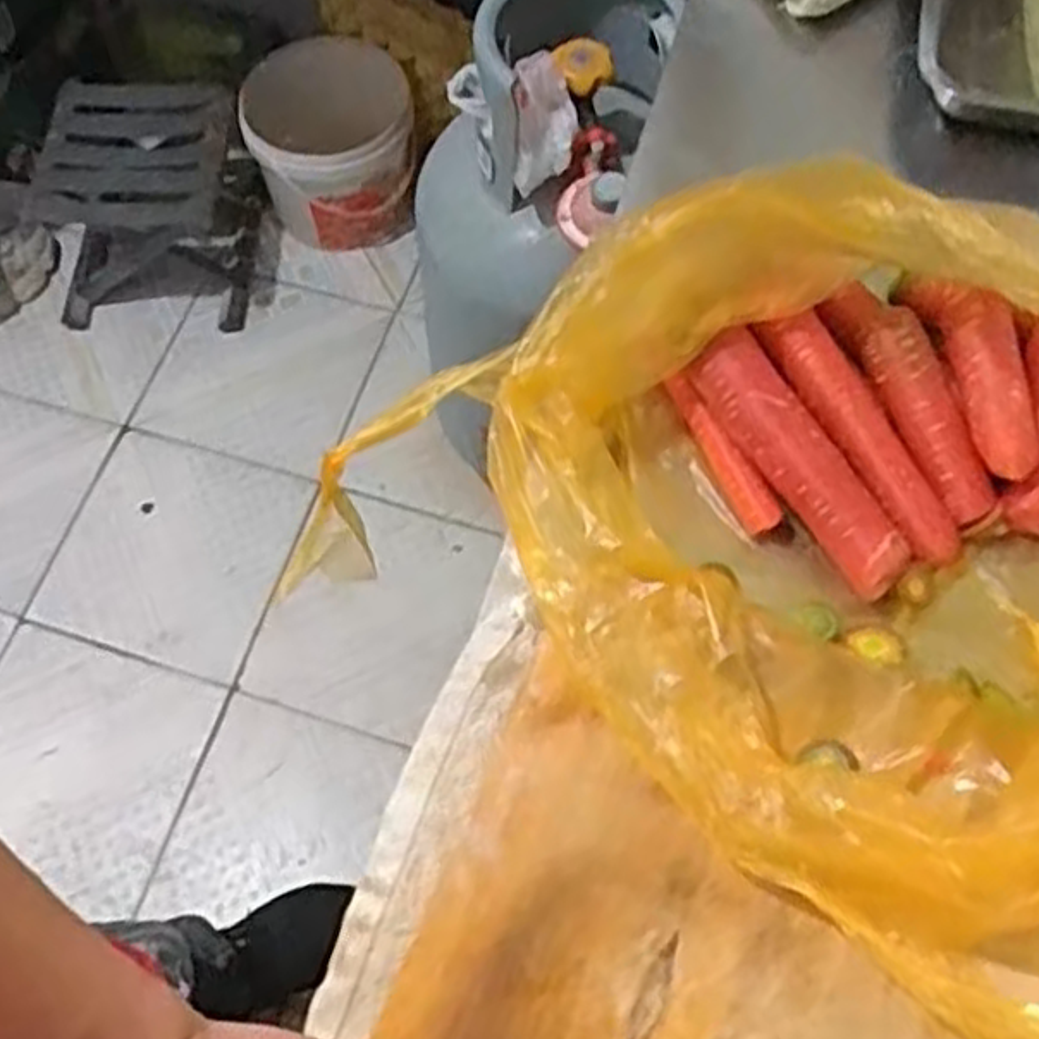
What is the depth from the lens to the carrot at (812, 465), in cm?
57.1
